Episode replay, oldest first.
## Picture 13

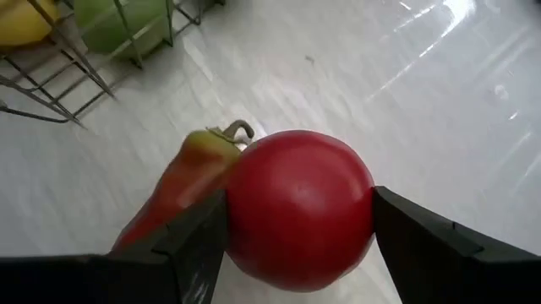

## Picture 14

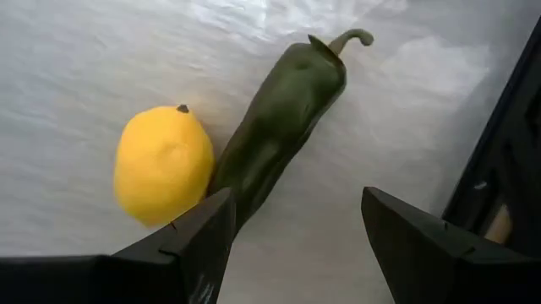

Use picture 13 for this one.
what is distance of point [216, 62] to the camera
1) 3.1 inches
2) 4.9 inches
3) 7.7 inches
3)
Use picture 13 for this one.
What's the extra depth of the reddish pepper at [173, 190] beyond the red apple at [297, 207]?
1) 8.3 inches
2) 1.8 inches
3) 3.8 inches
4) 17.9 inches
2)
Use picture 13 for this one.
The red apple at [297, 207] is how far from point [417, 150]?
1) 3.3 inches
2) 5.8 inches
2)
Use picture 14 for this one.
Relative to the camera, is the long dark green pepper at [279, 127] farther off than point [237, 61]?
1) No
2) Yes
1)
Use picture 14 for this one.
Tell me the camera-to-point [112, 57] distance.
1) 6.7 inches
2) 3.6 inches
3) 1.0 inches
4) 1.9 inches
1)
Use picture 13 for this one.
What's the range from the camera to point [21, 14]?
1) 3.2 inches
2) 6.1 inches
2)
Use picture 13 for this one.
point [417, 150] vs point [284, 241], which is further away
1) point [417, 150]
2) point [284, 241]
1)
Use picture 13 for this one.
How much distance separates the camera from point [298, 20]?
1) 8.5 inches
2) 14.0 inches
1)
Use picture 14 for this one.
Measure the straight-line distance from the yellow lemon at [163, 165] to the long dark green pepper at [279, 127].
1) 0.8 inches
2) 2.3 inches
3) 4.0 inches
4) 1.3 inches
2)
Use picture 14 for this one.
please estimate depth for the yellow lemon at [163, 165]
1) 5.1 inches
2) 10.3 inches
1)
